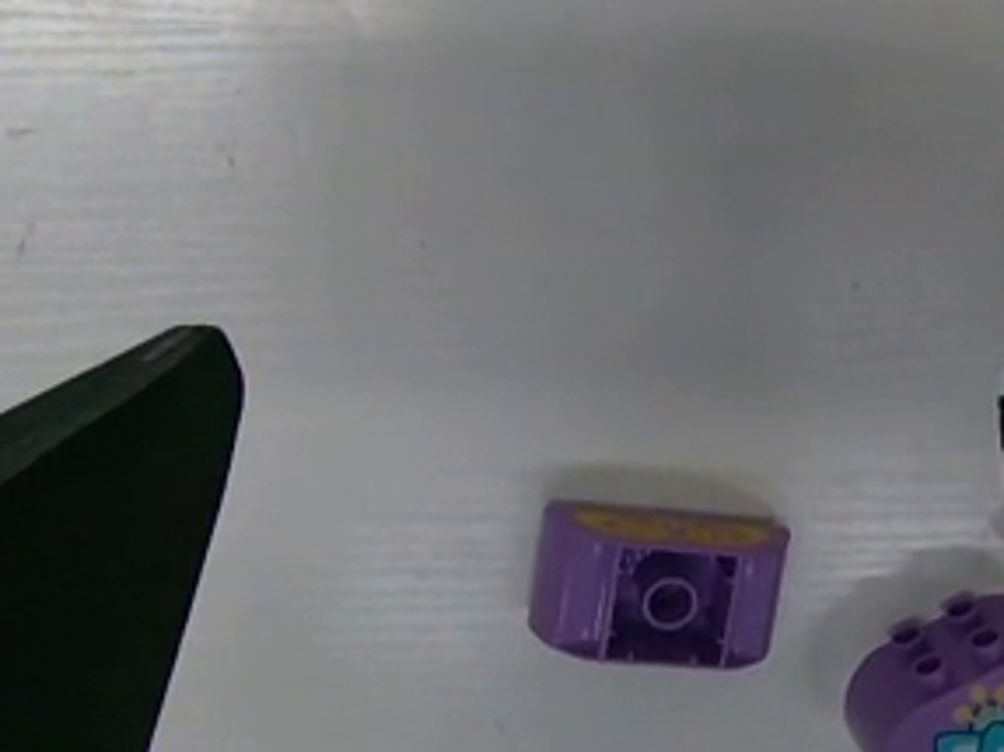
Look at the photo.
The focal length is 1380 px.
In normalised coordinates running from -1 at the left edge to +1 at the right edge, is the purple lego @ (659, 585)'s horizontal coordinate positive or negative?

positive

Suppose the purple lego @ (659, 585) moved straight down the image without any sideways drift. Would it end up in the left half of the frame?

no

